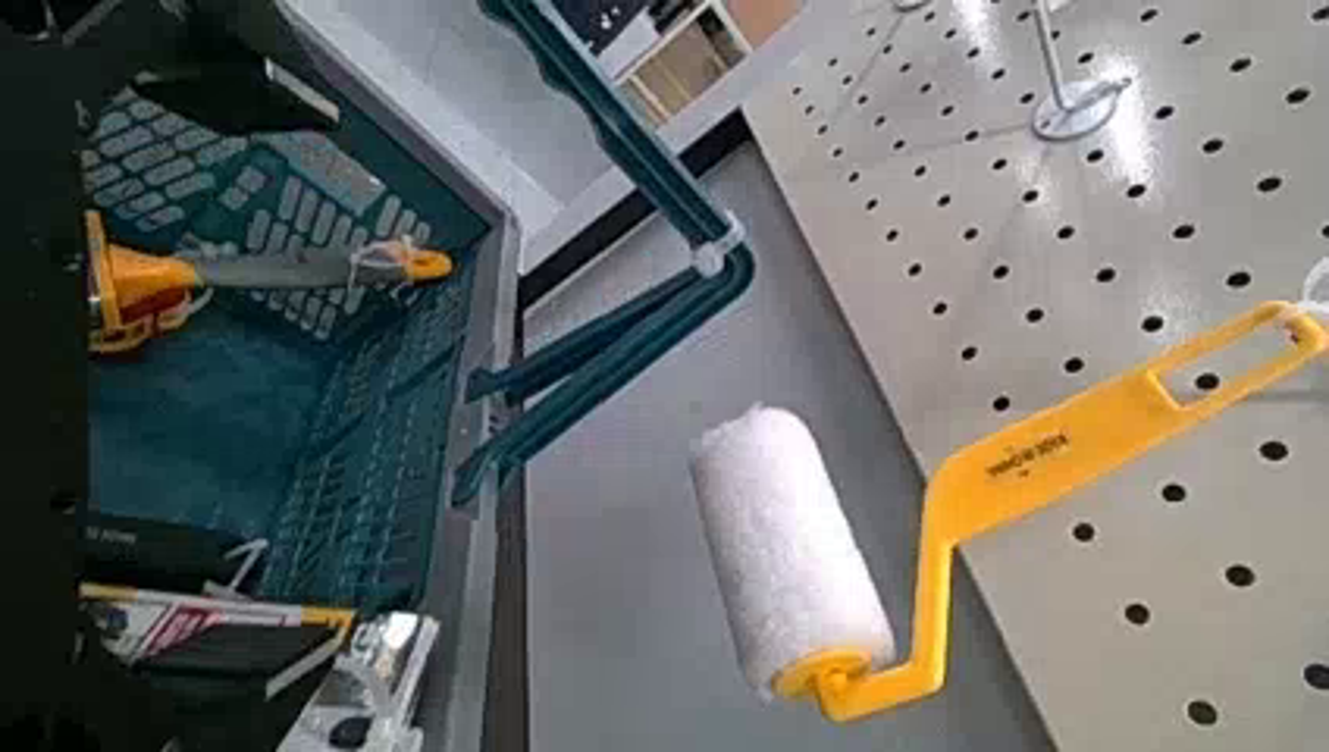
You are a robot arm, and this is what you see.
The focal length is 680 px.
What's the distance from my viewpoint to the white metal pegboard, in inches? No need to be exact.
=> 12
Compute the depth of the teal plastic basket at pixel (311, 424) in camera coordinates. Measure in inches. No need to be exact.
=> 14
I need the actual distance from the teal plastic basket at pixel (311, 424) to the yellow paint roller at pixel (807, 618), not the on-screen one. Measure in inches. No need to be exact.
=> 11
